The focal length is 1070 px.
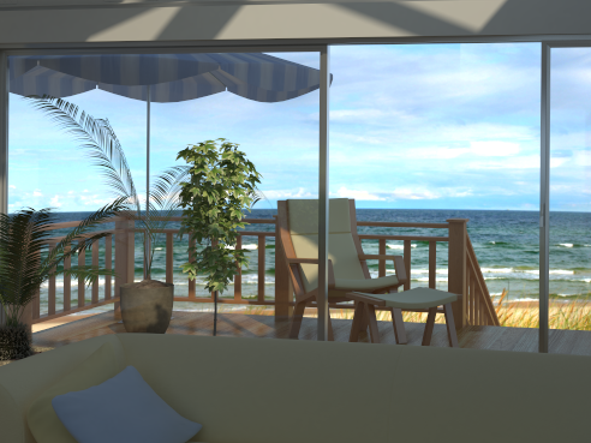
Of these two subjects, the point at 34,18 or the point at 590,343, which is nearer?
the point at 590,343

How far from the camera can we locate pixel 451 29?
590 centimetres

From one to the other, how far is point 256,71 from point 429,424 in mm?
3337

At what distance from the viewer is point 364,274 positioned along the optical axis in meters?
7.91

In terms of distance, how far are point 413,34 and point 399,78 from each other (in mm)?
6629

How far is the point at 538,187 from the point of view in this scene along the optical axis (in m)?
12.3

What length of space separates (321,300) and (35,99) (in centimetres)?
227

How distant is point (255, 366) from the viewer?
387 cm

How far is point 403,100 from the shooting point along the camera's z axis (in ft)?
41.2

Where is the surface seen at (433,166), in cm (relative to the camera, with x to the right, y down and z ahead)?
(163, -65, 1258)

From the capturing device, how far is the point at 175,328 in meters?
6.73

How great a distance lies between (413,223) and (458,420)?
4.67 m

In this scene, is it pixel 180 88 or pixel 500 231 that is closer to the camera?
pixel 180 88

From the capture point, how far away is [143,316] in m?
6.80

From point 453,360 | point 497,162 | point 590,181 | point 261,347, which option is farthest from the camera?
point 497,162

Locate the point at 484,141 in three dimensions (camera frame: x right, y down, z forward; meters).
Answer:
(2.24, -0.95, 12.45)

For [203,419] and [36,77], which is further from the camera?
[36,77]

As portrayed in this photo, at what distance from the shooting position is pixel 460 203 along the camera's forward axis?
41.2ft

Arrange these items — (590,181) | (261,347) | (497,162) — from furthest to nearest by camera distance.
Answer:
(497,162)
(590,181)
(261,347)

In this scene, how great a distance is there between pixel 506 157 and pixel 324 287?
6567mm

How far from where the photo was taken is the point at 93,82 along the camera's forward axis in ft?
22.4

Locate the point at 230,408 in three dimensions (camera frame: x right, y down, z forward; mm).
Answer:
(-223, 651, 3828)

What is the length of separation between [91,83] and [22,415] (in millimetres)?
3725
